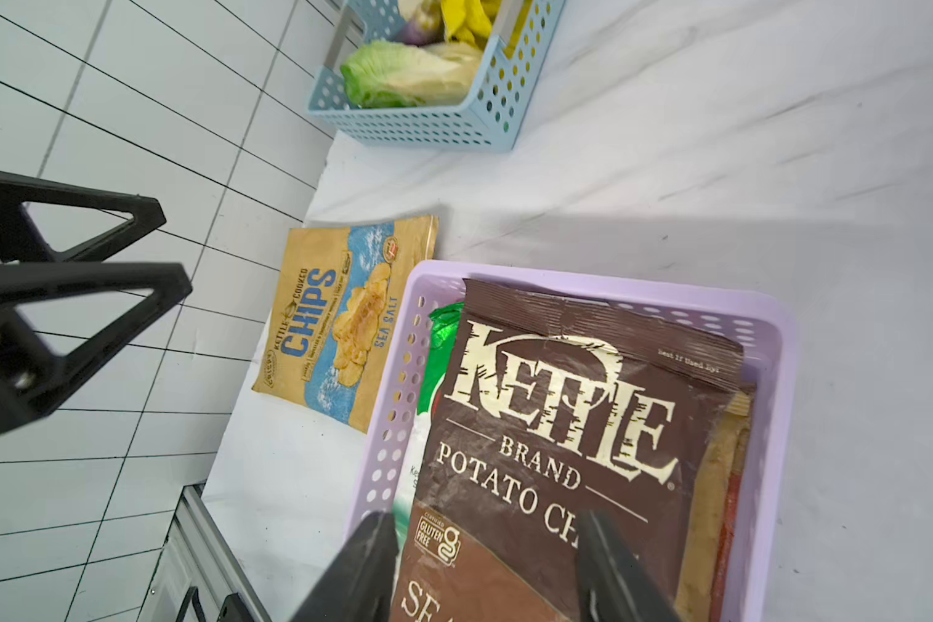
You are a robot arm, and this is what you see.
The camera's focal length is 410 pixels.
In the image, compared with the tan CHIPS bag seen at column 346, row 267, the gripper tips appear lower.
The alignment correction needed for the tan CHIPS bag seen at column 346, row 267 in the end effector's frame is 170 mm left and 105 mm down.
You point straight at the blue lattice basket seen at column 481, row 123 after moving 6 mm left and 52 mm up.
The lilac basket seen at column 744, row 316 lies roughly 169 mm from the fingertips.
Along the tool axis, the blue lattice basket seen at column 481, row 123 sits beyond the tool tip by 331 mm.
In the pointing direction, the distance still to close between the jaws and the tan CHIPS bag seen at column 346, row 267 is 395 mm.
